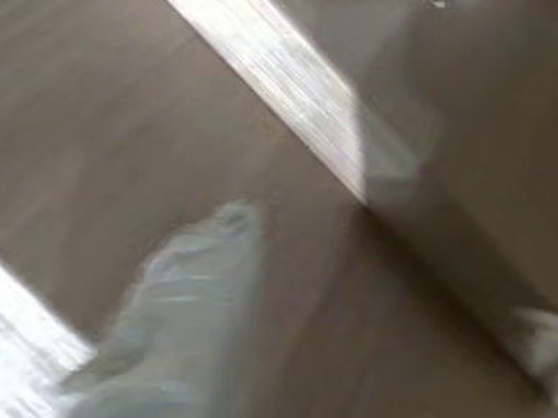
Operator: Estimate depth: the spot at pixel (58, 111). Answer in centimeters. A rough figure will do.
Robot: The depth is 14 centimeters.
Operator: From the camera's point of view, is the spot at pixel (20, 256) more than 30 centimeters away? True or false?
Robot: False
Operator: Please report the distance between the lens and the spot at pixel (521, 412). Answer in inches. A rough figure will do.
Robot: About 7 inches.
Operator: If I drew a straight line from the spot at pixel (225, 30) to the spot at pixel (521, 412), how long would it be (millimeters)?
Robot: ~96 millimeters
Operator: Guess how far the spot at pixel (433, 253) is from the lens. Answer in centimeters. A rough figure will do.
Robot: Maybe 19 centimeters.
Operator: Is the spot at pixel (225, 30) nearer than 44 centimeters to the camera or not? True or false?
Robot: True
